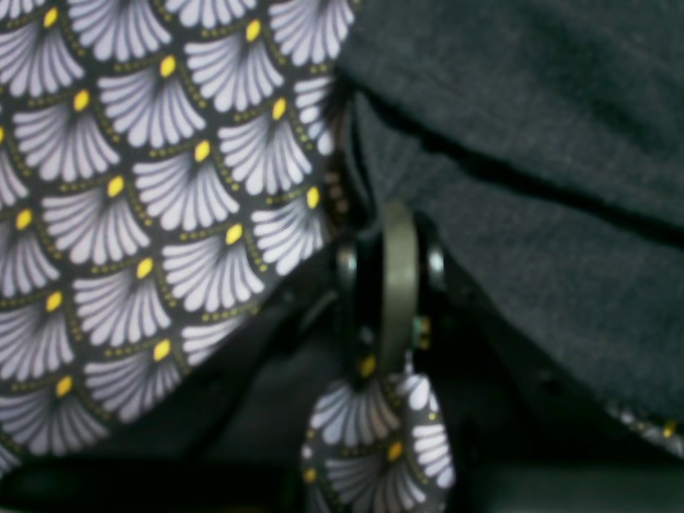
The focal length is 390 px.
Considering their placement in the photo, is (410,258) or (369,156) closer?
(410,258)

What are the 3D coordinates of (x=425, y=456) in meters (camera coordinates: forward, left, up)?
(0.114, -0.025, -0.060)

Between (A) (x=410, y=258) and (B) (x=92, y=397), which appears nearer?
(A) (x=410, y=258)

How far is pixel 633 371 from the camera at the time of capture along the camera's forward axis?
10.5 cm

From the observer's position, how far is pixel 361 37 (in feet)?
0.40

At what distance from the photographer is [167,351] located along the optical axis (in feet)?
0.41

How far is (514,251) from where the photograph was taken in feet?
0.37

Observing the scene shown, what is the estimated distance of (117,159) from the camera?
127 millimetres

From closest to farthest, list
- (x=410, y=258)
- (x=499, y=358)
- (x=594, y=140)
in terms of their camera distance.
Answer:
(x=499, y=358), (x=410, y=258), (x=594, y=140)

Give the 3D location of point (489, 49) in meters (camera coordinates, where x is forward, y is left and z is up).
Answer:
(0.119, -0.047, 0.066)

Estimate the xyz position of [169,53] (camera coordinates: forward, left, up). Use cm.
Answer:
(12.5, 5.3, 6.3)

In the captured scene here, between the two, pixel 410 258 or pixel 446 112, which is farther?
pixel 446 112

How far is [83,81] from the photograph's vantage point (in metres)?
0.13

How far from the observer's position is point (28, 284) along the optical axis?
0.13 meters

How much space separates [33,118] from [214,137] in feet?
0.19

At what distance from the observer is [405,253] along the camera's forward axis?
0.09 meters

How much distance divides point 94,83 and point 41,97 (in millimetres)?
17

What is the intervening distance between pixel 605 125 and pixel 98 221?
6.36 inches

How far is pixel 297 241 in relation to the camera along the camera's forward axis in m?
0.12

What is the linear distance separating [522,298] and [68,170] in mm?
145

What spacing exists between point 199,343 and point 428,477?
81 millimetres

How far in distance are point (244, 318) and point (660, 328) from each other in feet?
0.42

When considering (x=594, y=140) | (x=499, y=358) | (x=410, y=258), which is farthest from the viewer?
(x=594, y=140)
